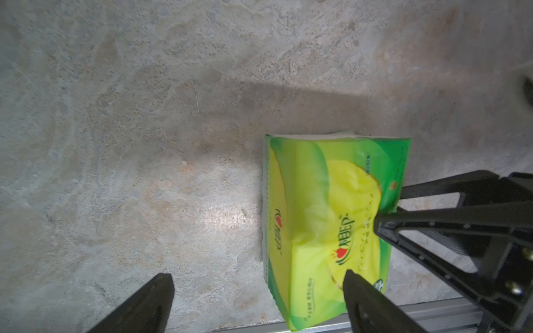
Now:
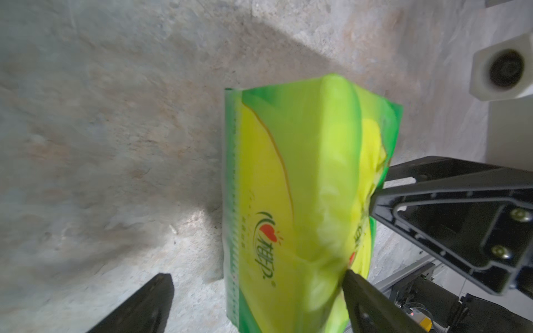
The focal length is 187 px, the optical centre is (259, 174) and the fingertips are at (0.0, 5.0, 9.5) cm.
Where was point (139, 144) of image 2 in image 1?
[225, 162]
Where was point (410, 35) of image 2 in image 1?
[472, 26]
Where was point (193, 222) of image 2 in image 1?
[254, 209]
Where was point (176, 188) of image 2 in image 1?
[244, 186]
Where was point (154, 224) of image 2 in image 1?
[232, 208]
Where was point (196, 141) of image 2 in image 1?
[255, 157]
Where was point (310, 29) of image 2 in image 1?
[339, 64]
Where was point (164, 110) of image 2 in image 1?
[237, 141]
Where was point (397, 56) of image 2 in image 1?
[453, 53]
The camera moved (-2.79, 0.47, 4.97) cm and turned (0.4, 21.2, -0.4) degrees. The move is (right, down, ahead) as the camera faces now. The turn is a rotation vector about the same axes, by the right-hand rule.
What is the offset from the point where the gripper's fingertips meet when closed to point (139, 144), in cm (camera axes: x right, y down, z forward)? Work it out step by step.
Same point in image 1: (225, 162)
Lens distortion: small
Without the rotation = (225, 162) rotated by (-0.4, -21.2, 0.4) degrees = (145, 161)
Disparity in y = 161 − 144 = 17 px
Pixels from centre = 161 − 174 = -13 px
Depth = (focal length × move down − pixels from centre × move ahead) ÷ disparity = (187 × 0.47 − (-13) × 4.97) ÷ 17 = (87.89 − (-64.61)) ÷ 17 = 152.5 ÷ 17 = 9.0 cm
Right of the camera = (x − centre x) × depth ÷ focal length = (139 − 259) × 9.0 ÷ 187 = -5.8 cm
Down from the camera = (y − centre y) × depth ÷ focal length = (144 − 174) × 9.0 ÷ 187 = -1.4 cm
Offset = (right, down, depth) − fingertips = (-5.8, -1.4, 9.0) − (0.0, 5.0, 9.5) = (-5.8, -6.4, -0.5) cm
Would the fingertips close on that exact spot? no
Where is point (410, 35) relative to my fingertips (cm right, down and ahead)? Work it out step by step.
Same point in image 1: (472, 26)
Lens distortion: small
Without the rotation = (472, 26) rotated by (-0.4, -21.2, 0.4) degrees = (357, 66)
Disparity in x = 357 − 410 = -53 px
Pixels from centre = 357 − 259 = 98 px
Depth = (focal length × move right − pixels from centre × move ahead) ÷ disparity = (187 × (-2.79) − 98 × 4.97) ÷ (-53) = (-521.73 − 487.06) ÷ (-53) = -1008.79 ÷ (-53) = 19.0 cm
Right of the camera ≈ 15.4 cm
Down from the camera ≈ -13.3 cm
Offset = (right, down, depth) − fingertips = (15.4, -13.3, 19.0) − (0.0, 5.0, 9.5) = (15.4, -18.3, 9.5) cm
Would the fingertips close on that exact spot? no
